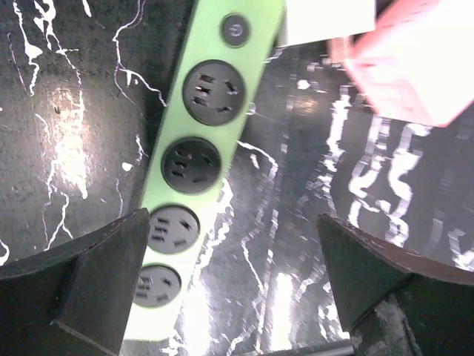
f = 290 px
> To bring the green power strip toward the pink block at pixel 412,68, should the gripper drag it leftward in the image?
no
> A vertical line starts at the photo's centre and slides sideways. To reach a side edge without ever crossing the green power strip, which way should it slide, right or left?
right
